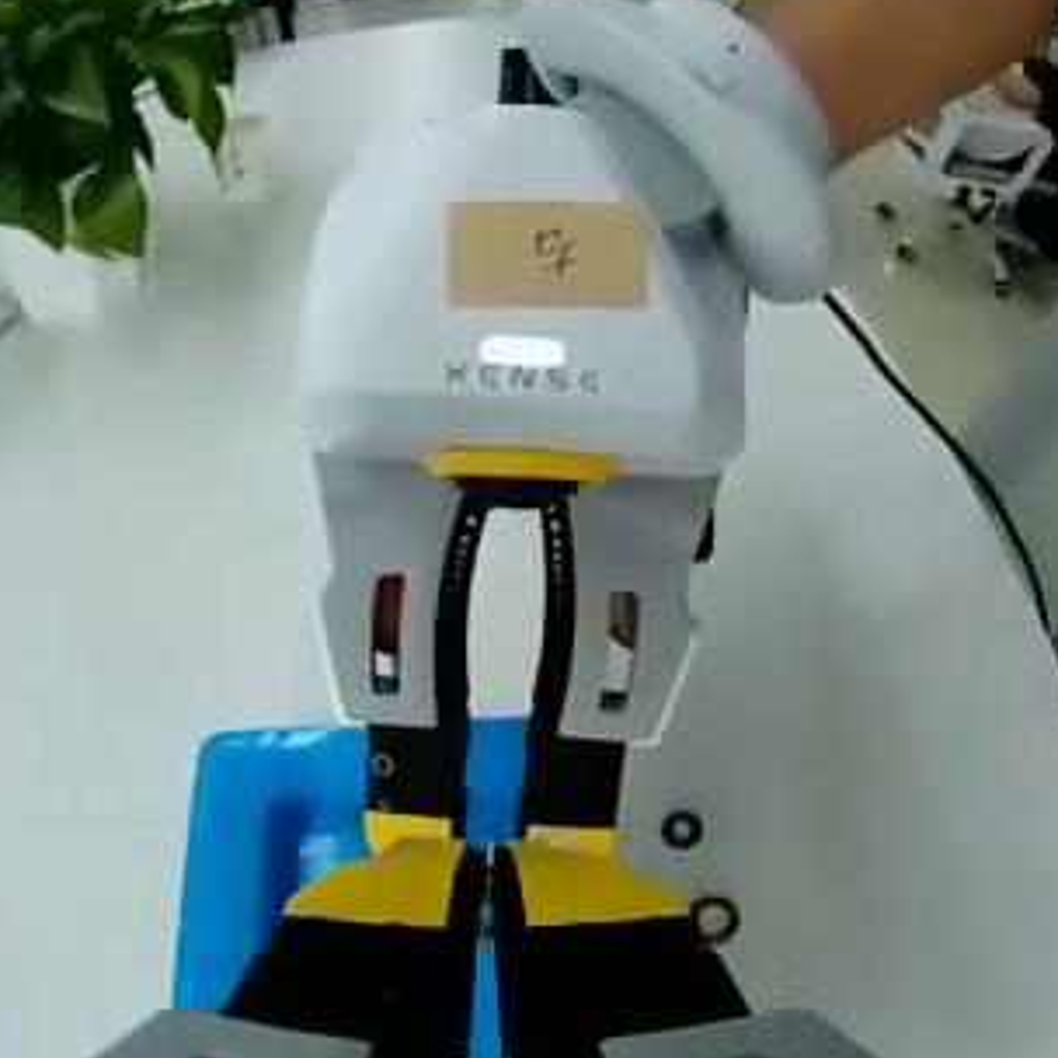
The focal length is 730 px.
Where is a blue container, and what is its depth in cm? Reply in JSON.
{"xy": [276, 805], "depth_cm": 25.6}
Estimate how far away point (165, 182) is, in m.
0.77
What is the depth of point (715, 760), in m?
0.26
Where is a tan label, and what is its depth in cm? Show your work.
Pixel: (579, 255)
Endpoints: (450, 255), (645, 255)
Size in pixels = 645 - 450 = 195 px
Physical size ~ 2.5 cm
Distance = focal length * physical size / size in pixels = 730 * 2.5 / 195 = 9.4 cm
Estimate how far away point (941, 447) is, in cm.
36.4
